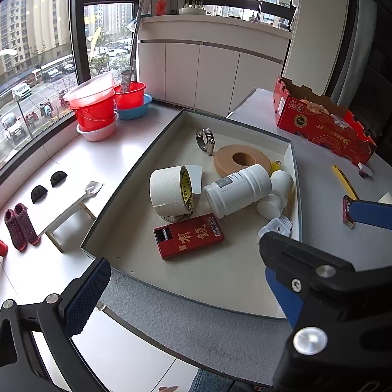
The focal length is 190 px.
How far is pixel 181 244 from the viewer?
0.18m

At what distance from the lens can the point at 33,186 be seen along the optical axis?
87.2 centimetres

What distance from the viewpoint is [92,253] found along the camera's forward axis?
157mm

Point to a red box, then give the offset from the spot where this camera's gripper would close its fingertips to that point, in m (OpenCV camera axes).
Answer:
[189, 237], offset (0.000, 0.000, 0.056)

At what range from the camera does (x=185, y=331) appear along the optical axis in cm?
13.7

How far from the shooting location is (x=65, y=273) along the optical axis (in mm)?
603

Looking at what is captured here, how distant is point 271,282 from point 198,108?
1513 mm

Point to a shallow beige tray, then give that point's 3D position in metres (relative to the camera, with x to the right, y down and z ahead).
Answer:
(216,272), at (0.022, 0.077, 0.176)

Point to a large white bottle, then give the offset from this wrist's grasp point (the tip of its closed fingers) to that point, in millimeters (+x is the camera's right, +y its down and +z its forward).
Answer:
(237, 190), offset (49, -48, 58)

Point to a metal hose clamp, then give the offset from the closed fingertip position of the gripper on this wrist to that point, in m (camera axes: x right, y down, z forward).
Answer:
(205, 139), offset (0.020, -0.128, 0.144)

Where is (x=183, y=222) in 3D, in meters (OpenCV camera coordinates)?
(-0.013, 0.028, 0.194)

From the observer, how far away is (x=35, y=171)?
3.106 feet

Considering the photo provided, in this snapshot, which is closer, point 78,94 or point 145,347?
point 145,347

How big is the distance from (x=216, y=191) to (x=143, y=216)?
0.289 ft

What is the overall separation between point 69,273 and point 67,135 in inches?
41.04

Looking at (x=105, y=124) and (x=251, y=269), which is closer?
(x=251, y=269)

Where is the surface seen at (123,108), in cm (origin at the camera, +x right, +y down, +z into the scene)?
(-55.7, -69.2, 125.9)

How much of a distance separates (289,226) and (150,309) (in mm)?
179

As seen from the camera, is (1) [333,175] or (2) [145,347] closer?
(1) [333,175]

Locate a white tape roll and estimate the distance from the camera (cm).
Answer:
(167, 188), 16.4 cm

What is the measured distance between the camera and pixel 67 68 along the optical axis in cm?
87.5

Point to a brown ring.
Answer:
[242, 160]

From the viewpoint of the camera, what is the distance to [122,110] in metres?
1.25
